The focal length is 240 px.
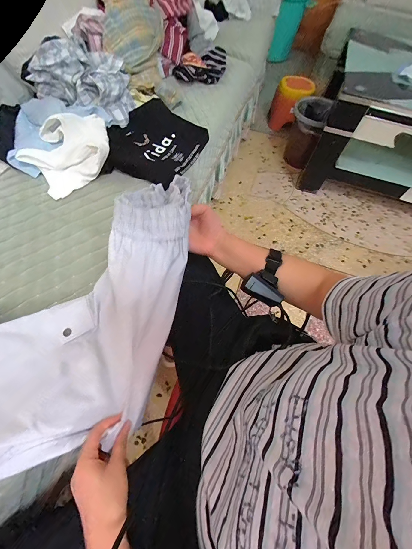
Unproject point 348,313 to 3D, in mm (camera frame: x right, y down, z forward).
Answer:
(190, 53, 315)

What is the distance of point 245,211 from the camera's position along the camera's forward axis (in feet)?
4.056

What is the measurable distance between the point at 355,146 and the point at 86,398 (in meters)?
1.308

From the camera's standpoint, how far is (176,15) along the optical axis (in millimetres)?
929

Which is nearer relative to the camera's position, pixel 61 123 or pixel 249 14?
pixel 61 123

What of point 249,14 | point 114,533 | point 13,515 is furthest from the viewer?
point 249,14

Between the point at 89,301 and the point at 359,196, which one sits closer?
the point at 89,301

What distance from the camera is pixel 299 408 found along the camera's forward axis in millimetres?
231

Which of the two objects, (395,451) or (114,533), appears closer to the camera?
(395,451)

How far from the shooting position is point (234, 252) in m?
0.428

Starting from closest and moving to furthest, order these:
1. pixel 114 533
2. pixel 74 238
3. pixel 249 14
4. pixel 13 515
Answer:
pixel 114 533 → pixel 13 515 → pixel 74 238 → pixel 249 14

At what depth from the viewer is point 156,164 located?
72.4 cm

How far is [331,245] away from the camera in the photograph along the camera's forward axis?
3.827ft

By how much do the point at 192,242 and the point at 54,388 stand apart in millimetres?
324

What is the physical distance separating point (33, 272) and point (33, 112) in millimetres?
542

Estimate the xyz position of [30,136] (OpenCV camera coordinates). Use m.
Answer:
(-0.509, -0.402, 0.684)

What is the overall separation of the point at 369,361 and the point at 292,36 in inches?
93.38

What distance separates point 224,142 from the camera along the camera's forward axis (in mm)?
1004

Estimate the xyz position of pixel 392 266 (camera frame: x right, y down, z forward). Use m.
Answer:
(0.875, -0.036, 1.104)

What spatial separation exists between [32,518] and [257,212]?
1253 mm

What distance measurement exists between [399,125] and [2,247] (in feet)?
4.475

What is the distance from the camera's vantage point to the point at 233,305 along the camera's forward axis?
0.501 m

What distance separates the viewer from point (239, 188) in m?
1.316
